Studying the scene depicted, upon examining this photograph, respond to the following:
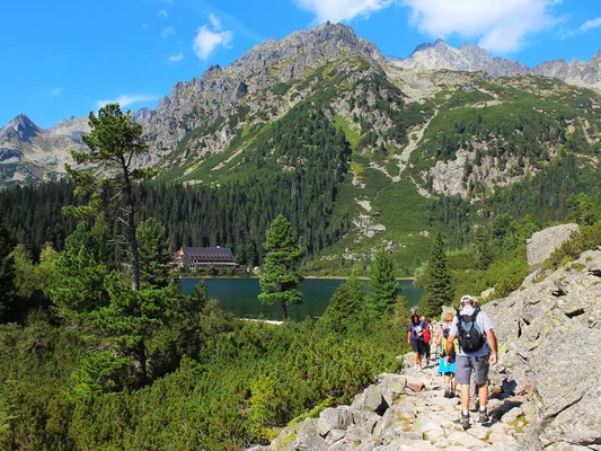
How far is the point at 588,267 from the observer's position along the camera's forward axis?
15.2 m

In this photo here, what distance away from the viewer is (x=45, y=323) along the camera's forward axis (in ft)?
87.0

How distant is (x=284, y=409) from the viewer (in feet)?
37.2

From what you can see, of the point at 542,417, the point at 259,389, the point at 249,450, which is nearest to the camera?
the point at 542,417

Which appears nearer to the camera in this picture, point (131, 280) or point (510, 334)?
point (510, 334)

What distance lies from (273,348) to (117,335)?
24.1 feet

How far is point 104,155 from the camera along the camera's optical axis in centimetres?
1943

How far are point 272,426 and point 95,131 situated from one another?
594 inches

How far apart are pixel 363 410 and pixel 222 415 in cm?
367

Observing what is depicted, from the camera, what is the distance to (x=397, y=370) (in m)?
13.7

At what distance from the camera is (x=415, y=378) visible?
12.7 metres

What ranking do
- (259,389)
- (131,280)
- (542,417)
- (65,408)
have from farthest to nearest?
(131,280) > (65,408) > (259,389) > (542,417)

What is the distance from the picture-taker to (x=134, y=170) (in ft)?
65.5

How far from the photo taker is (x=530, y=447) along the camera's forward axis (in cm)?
683

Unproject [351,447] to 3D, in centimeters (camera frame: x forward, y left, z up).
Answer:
(843, -97, -428)

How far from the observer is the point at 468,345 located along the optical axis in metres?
8.48

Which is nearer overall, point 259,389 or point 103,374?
point 259,389

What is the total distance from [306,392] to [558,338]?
6.10 meters

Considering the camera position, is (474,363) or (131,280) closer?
(474,363)

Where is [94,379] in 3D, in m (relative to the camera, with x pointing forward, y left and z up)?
(17.77, 8.58, -6.40)

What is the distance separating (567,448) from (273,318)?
5105cm

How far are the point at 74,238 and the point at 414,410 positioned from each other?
42.0m

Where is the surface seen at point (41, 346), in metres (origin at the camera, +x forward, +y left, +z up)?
(23.03, 14.03, -6.56)
